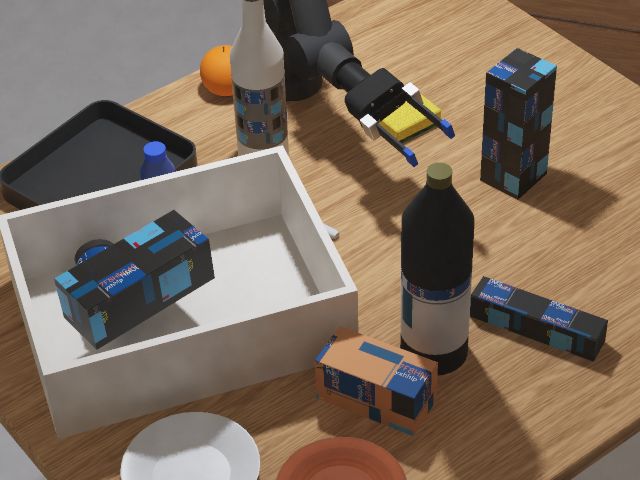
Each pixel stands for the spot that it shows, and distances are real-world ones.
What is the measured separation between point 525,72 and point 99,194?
1.974 feet

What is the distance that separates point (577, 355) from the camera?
6.684 ft

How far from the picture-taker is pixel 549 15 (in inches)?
130.48

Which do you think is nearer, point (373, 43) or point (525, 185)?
point (525, 185)

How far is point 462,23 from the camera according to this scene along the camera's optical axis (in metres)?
2.570

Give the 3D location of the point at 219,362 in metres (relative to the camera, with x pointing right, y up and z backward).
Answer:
(-0.126, -0.153, -1.970)

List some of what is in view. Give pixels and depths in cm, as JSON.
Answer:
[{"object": "bottle", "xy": [437, 272], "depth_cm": 189.2}]

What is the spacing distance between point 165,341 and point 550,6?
1.655 m

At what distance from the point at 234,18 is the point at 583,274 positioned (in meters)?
2.228

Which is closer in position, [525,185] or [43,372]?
[43,372]

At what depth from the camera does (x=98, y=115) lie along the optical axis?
7.900 feet

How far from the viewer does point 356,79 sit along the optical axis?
2.195 m

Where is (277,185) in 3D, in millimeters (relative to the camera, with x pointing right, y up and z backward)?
(-60, 76, -2206)

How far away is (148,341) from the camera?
1.916 metres

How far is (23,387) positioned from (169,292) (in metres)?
0.226

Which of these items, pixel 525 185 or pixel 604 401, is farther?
pixel 525 185

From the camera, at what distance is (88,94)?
3.980 meters

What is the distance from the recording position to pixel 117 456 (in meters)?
1.941
